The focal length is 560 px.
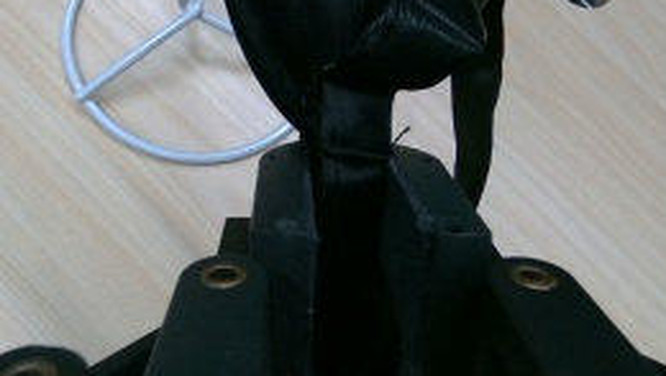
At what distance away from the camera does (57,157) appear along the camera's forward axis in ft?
0.848

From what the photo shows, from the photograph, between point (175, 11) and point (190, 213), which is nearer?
point (190, 213)

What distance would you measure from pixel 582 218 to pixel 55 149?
284 millimetres

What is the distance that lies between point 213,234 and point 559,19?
0.846 feet

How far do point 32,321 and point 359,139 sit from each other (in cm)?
20.8

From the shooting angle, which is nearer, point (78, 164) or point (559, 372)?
point (559, 372)

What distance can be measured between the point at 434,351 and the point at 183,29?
0.847ft

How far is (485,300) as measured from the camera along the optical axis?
2.96 inches

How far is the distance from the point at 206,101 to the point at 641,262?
0.258 meters

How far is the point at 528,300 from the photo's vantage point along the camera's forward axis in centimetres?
7.0

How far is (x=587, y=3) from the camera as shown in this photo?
38.1cm

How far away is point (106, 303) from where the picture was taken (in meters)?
0.248

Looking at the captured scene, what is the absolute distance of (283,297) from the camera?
79mm

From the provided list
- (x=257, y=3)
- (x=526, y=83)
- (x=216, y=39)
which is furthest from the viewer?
(x=526, y=83)

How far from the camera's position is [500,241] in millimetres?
306

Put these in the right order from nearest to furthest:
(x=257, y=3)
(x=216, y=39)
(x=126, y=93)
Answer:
1. (x=257, y=3)
2. (x=126, y=93)
3. (x=216, y=39)

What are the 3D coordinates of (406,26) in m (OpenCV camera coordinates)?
(0.011, -0.026, 0.087)

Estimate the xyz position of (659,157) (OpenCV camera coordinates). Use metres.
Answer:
(0.198, -0.019, 0.350)

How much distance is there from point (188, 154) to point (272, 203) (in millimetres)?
199

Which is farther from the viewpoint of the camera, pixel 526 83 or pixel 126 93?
pixel 526 83

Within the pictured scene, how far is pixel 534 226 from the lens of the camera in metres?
0.315

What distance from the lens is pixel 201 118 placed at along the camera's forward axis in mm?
284

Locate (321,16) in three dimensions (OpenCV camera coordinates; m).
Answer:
(-0.002, -0.029, 0.092)
